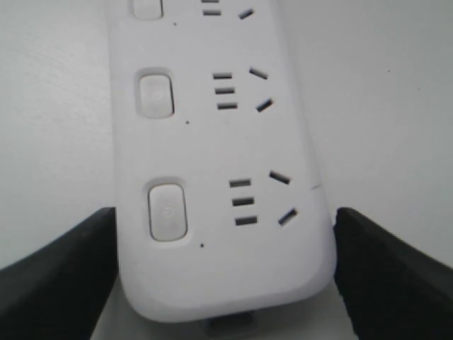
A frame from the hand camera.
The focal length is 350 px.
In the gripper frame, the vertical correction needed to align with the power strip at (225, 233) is 1 centimetre up.
